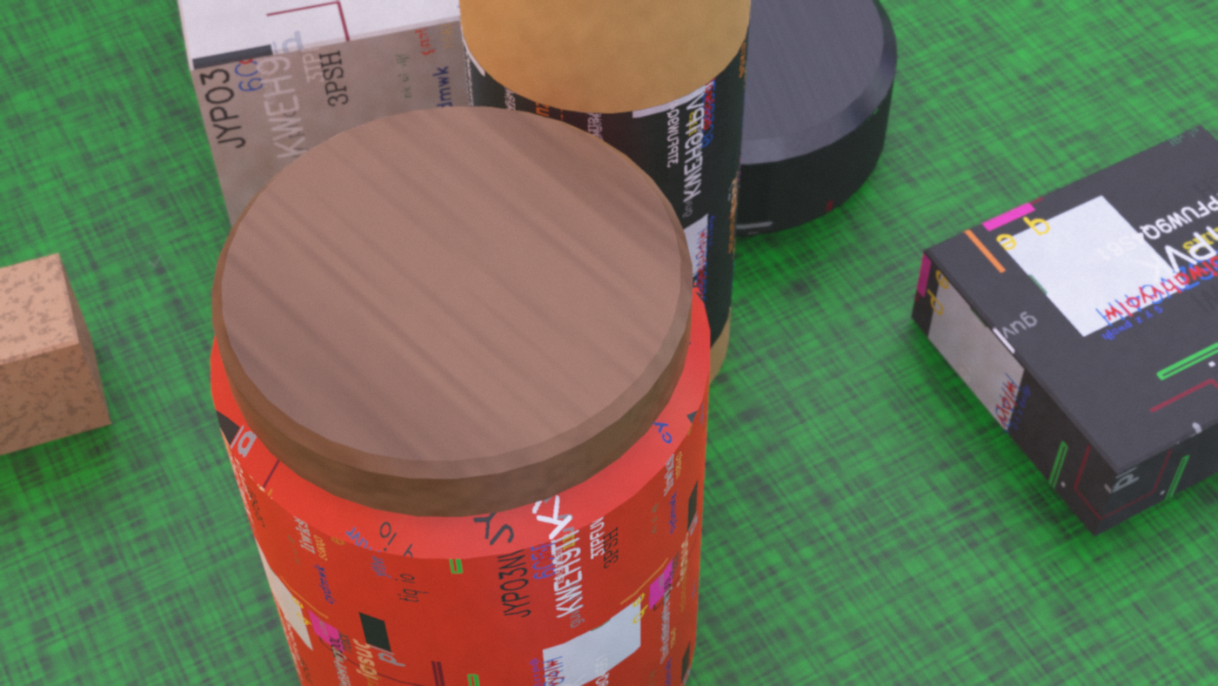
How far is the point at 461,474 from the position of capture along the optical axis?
0.282 metres

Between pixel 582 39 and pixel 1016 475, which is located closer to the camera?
pixel 582 39

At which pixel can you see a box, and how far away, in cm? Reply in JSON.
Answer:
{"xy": [1094, 327], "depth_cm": 42.0}

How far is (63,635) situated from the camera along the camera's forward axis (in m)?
0.406

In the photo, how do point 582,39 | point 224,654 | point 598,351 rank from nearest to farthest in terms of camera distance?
1. point 598,351
2. point 582,39
3. point 224,654

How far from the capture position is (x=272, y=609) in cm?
40.9

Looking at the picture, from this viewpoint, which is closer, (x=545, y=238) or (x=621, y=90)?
(x=545, y=238)

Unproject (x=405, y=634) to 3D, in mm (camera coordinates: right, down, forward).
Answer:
(-35, 50, 316)

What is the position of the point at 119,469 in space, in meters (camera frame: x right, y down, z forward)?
(-0.115, 0.030, 0.433)

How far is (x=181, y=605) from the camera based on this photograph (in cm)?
41.0

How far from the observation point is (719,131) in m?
0.374

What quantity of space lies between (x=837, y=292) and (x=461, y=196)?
0.559 ft

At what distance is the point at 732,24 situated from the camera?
1.164 feet

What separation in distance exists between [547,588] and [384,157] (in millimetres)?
80

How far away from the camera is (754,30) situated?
1.544ft

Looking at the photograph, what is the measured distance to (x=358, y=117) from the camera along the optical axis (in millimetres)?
444

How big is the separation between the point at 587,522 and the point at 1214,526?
188mm

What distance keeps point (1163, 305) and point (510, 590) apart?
0.194m
